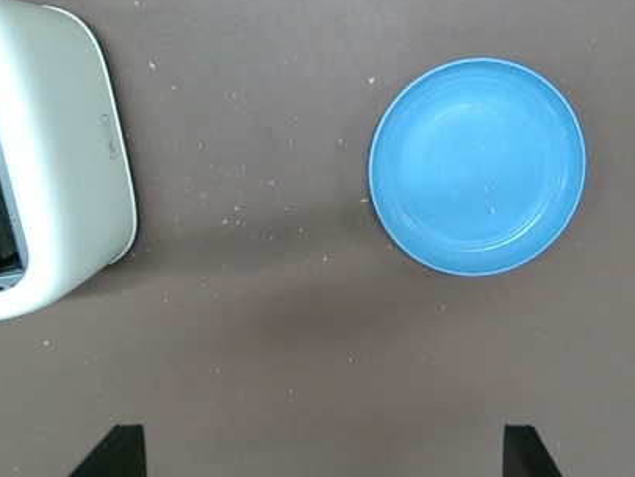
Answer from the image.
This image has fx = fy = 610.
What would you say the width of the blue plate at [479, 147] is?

roughly 19.9 centimetres

